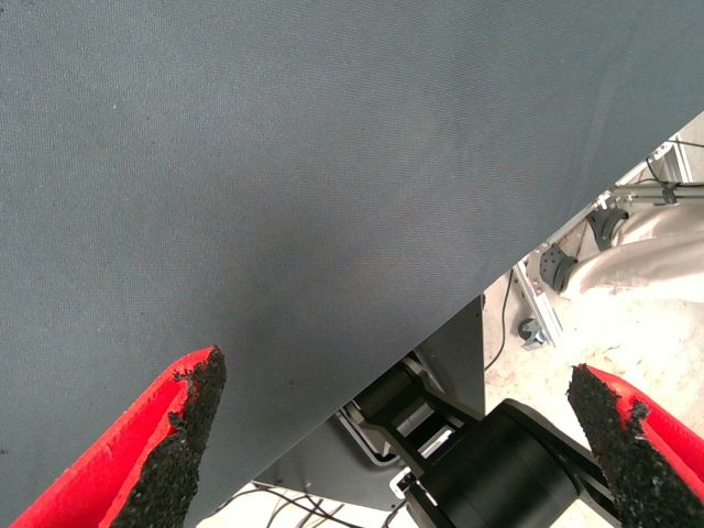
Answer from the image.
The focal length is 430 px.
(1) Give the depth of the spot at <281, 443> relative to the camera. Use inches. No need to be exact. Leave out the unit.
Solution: 8
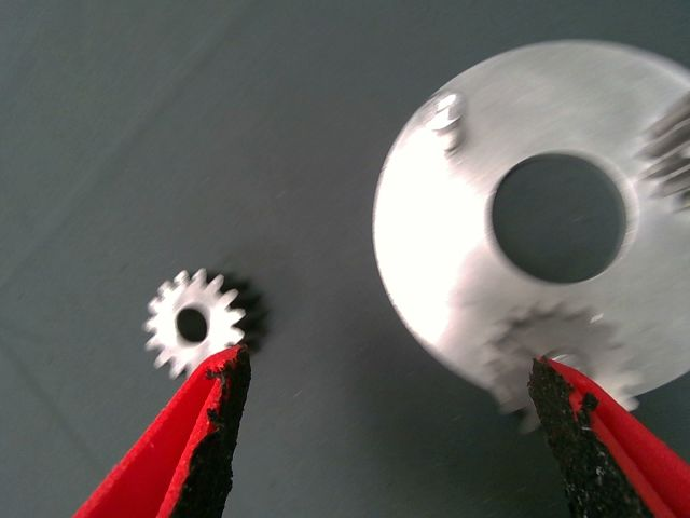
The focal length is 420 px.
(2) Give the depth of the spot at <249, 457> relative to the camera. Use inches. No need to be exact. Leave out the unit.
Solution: 7
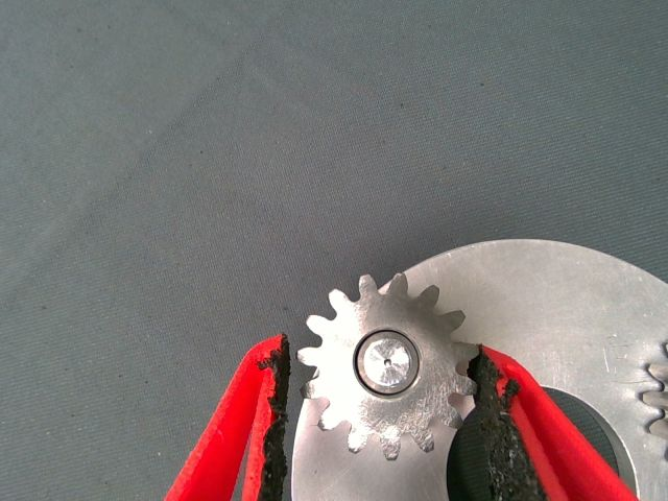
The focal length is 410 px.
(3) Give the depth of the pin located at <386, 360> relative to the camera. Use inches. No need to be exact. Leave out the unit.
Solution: 3
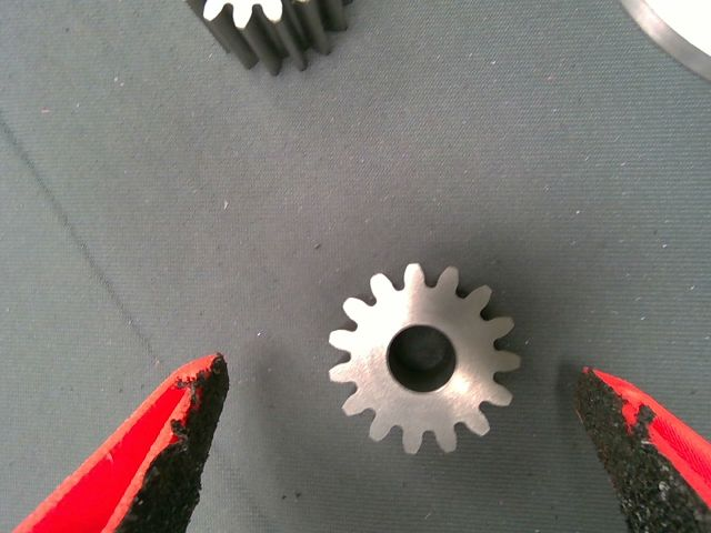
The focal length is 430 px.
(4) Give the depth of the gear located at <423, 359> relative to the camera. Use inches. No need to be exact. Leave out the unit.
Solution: 5
